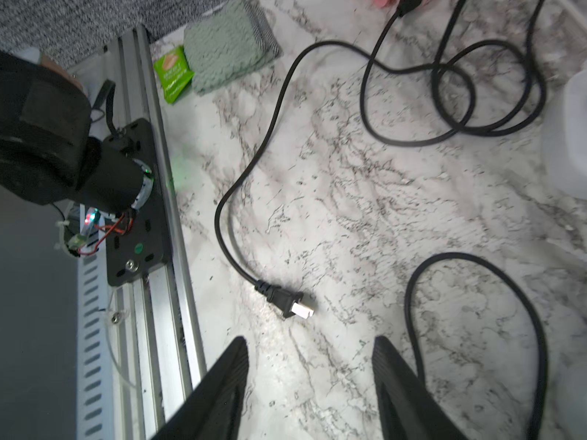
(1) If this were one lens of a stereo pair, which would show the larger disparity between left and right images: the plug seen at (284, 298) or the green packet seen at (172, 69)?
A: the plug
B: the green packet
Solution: A: the plug
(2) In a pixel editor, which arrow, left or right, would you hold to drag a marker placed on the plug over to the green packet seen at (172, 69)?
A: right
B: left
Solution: B: left
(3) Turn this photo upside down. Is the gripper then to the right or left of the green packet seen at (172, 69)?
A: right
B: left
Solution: B: left
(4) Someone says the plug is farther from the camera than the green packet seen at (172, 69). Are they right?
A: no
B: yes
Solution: A: no
